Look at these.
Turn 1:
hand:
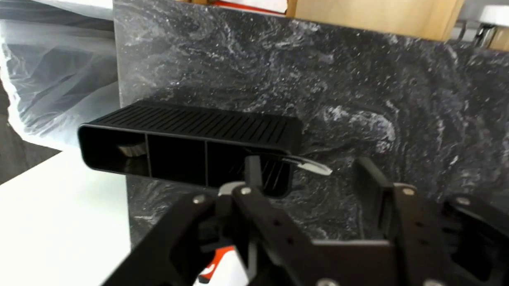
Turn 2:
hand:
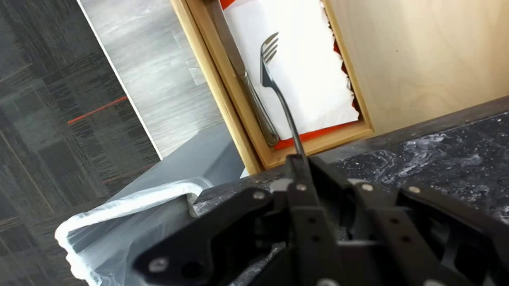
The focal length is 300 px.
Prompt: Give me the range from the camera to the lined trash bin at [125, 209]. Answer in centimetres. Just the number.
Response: 58.5

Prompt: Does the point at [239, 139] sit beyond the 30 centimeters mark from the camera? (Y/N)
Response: Y

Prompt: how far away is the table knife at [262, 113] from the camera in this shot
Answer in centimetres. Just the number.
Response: 45.2

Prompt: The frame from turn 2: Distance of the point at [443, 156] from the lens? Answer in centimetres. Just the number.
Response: 28.8

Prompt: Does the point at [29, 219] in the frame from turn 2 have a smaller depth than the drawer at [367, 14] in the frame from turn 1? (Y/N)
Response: N

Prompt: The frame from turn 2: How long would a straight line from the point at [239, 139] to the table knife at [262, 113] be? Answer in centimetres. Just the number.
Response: 6.4

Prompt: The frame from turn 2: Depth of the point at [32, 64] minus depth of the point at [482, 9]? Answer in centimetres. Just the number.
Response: 93.5

